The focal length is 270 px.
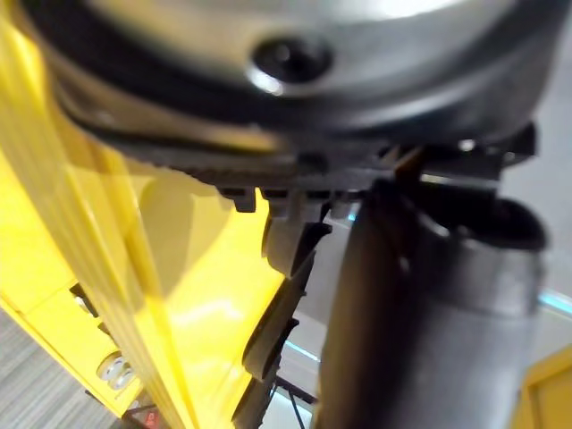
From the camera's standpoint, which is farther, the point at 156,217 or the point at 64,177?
the point at 156,217

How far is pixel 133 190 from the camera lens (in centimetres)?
11.5

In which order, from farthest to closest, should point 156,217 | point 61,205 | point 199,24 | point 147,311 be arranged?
1. point 147,311
2. point 156,217
3. point 61,205
4. point 199,24

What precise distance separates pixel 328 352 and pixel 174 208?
4.35 inches

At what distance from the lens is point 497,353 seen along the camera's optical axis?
0.053 m

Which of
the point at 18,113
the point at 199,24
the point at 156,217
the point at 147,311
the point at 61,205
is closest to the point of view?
the point at 199,24

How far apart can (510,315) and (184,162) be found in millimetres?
80

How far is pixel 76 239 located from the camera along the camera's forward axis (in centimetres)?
11.1

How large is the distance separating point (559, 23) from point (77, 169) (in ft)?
0.419

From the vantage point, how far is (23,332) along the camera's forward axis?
0.884 metres

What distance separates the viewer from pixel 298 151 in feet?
0.206

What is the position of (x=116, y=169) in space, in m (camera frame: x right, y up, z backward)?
(-0.069, 0.023, -0.101)

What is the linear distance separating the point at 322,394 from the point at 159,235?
0.108m

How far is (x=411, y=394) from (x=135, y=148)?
0.280 ft

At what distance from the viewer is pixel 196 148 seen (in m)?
0.065

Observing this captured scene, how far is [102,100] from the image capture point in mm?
57

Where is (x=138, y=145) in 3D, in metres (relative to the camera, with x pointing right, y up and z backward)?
(-0.039, 0.021, -0.066)

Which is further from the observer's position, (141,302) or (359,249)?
(141,302)

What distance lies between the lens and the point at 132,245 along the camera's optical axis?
0.123m

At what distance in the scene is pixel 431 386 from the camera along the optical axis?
0.055 meters

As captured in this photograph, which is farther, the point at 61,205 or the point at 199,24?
the point at 61,205

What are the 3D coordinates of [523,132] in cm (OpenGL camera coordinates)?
(5.4, 2.3, -6.4)

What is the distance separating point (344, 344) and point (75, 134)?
102mm
